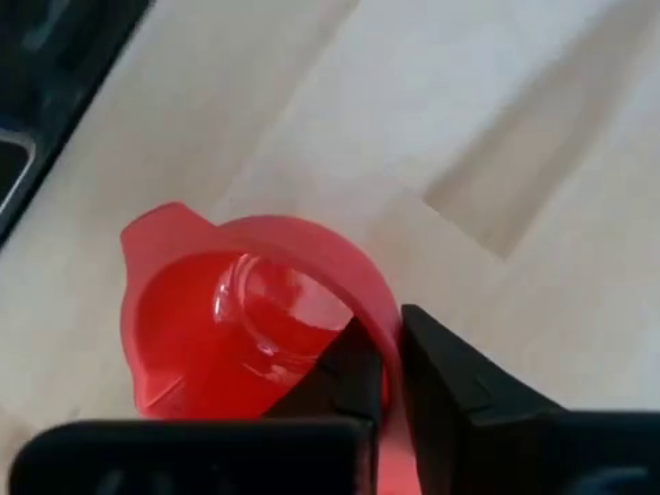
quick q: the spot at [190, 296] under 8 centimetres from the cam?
no
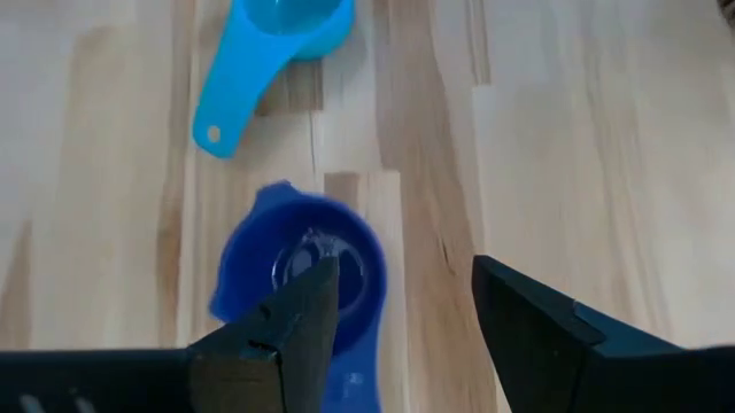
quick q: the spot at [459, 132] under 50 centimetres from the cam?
yes
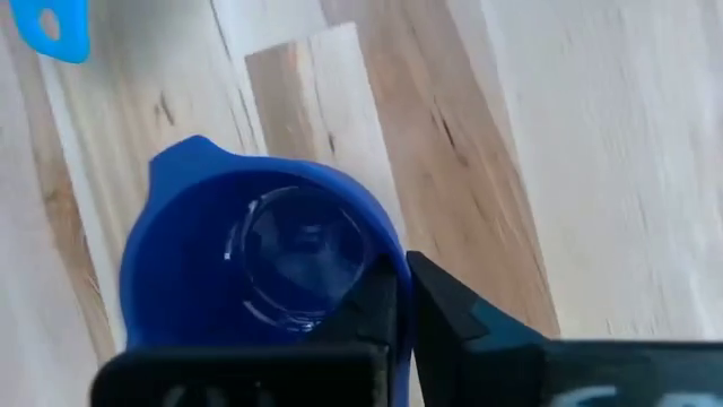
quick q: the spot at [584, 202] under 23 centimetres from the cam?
yes
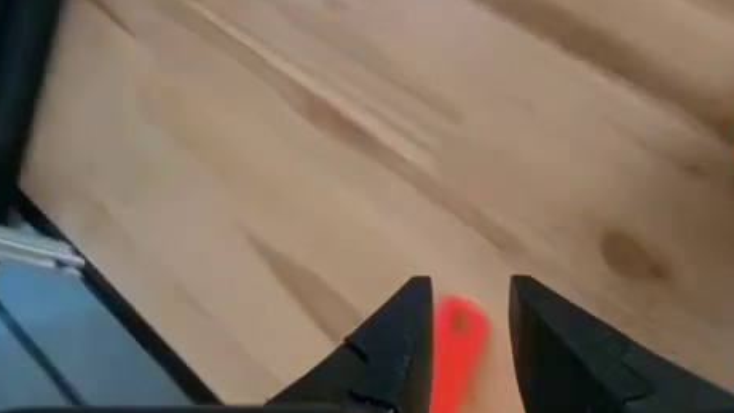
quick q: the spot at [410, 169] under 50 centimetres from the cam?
yes
